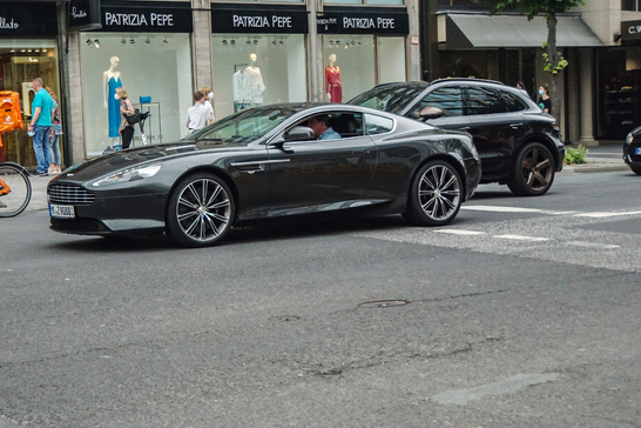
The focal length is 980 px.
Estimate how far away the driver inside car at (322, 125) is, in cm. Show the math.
Opposite edges: (315, 115), (330, 139)
True span ≈ 30.0 cm
Apparent span = √((330 - 315)² + (139 - 115)²) = 28 px
Distance = focal length · true span / apparent span = 980 · 30.0 / 28 = 1050.0 cm
